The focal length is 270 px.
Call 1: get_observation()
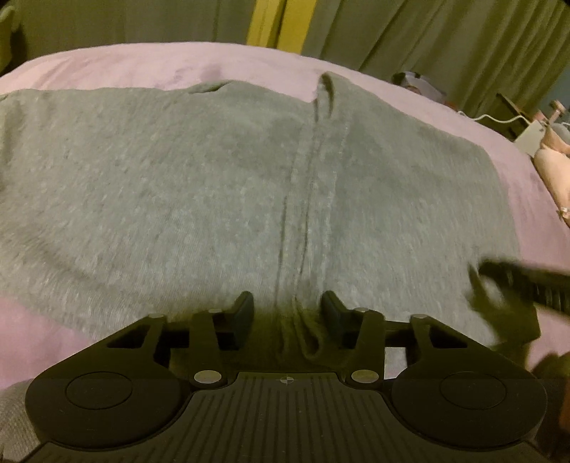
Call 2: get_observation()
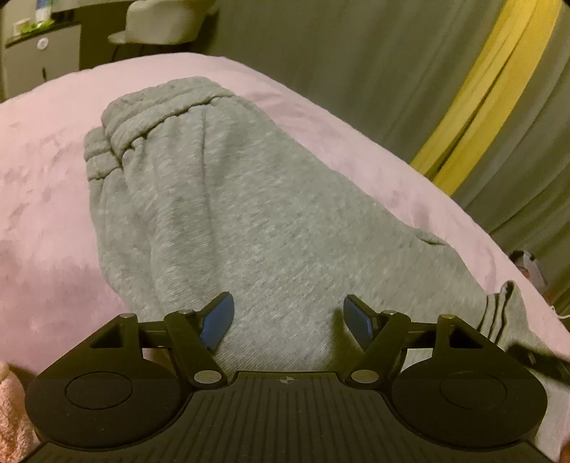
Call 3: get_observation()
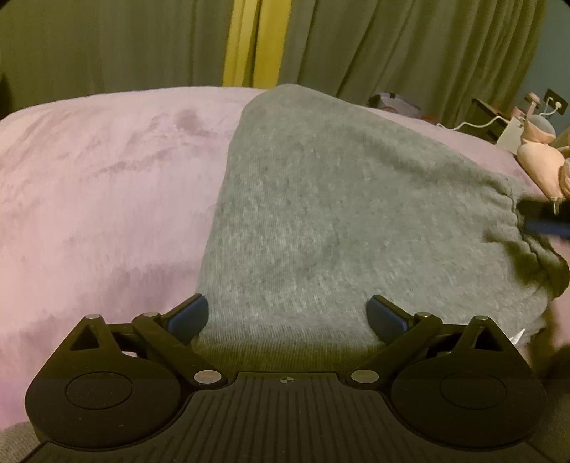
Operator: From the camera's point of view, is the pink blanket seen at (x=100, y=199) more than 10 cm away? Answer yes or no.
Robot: yes
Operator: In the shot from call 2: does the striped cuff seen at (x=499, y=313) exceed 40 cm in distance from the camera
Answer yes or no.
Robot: no
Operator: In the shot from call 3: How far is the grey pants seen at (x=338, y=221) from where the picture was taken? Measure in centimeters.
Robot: 16.5 cm
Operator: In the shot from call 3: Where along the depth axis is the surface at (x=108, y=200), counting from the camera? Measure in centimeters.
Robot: 19.8 cm
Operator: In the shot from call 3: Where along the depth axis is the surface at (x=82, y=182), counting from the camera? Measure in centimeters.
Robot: 20.5 cm
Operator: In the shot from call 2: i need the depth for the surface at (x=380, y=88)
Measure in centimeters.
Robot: 90.2 cm
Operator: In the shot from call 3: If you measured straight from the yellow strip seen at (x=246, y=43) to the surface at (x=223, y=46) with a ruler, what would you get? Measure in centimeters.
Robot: 8.7 cm
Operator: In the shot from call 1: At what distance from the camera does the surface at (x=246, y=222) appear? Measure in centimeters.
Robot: 16.6 cm
